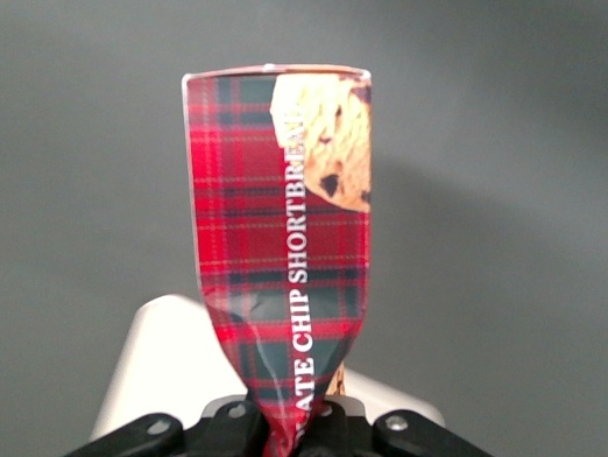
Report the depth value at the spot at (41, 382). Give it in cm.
The spot at (41, 382) sits 51.9 cm from the camera.
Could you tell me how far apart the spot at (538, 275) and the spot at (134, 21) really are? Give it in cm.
The spot at (134, 21) lies at a distance from the spot at (538, 275) of about 45.1 cm.
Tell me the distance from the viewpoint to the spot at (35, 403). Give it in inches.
The z-distance from the camera to the spot at (35, 403) is 20.7 in.
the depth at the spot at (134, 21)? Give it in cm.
In this image, the depth of the spot at (134, 21) is roughly 41.8 cm.
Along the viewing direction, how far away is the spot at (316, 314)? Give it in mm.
From the viewpoint of this photo, the spot at (316, 314) is 107 mm away.
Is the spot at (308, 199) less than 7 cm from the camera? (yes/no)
no
